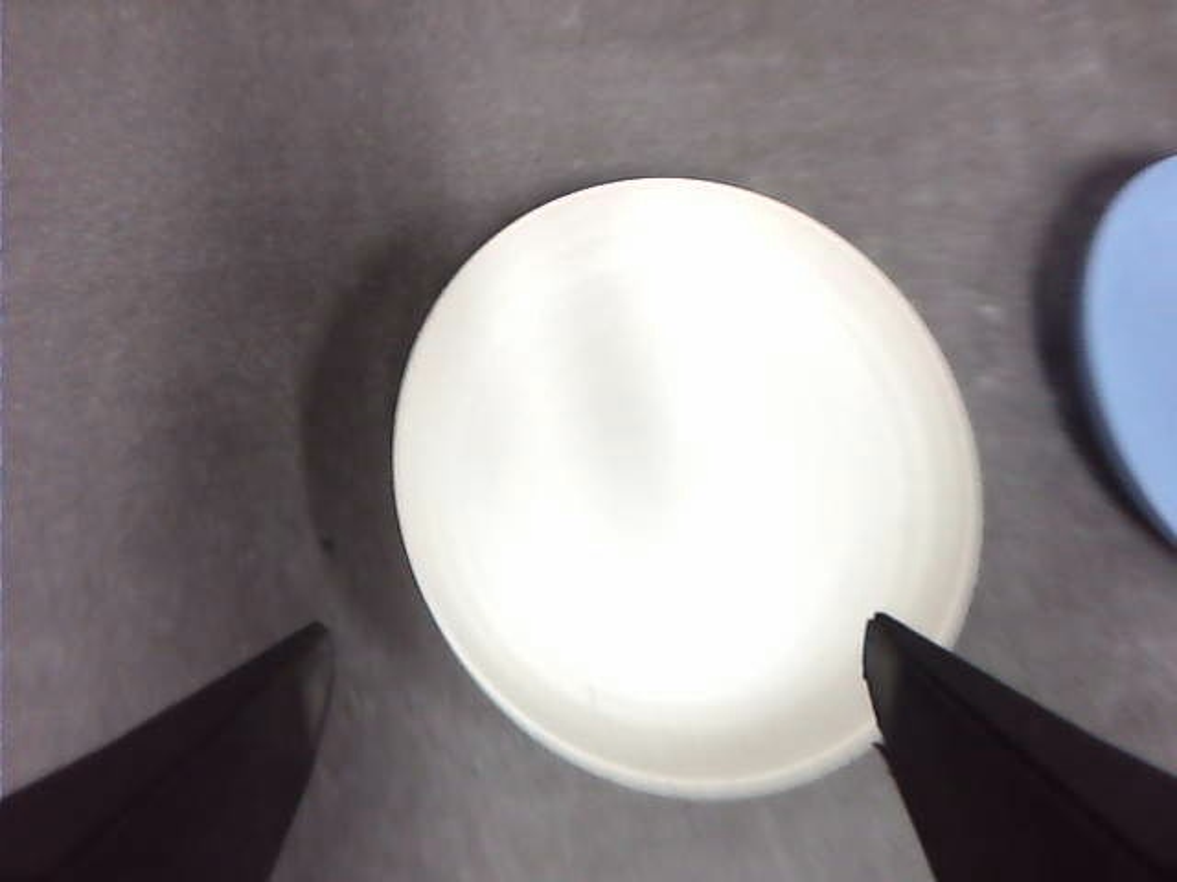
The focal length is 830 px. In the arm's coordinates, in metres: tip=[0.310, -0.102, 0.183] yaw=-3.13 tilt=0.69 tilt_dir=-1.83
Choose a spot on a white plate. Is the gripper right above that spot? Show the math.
White plate: at (681, 476)
Where the gripper would land: (506, 674)
Gap right in the image ≈ 0.062 m
Gap up in the image ≈ 0.068 m
Image right, in the arm's axes = (cos(yaw), sin(yaw)) = (cos(-3.13), sin(-3.13)) = (-1.000, -0.012)
Image up, in the arm's axes = (-sin(yaw), cos(yaw)) = (0.012, -1.000)
Move = gap right × image right + gap up × image up = 0.062 × (-1.000, -0.012) + 0.068 × (0.012, -1.000) = (-0.061, -0.069) m
Target = tip + move = (0.310, -0.102) + (-0.061, -0.069) = (0.249, -0.171) m
Length of the move = √((-0.061)² + (-0.069)²) = 0.092 m
Lined up (within 0.02 m)? 0.092 ≥ 0.02, so no
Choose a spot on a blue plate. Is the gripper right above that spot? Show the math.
Blue plate: at (1141, 350)
Where the gripper would land: (506, 674)
Gap right in the image ≈ 0.265 m
Gap up in the image ≈ 0.134 m
Image right, in the arm's axes = (cos(yaw), sin(yaw)) = (cos(-3.13), sin(-3.13)) = (-1.000, -0.012)
Image up, in the arm's axes = (-sin(yaw), cos(yaw)) = (0.012, -1.000)
Move = gap right × image right + gap up × image up = 0.265 × (-1.000, -0.012) + 0.134 × (0.012, -1.000) = (-0.263, -0.137) m
Target = tip + move = (0.310, -0.102) + (-0.263, -0.137) = (0.047, -0.239) m
Length of the move = √((-0.263)² + (-0.137)²) = 0.297 m
Lined up (within 0.02 m)? 0.297 ≥ 0.02, so no
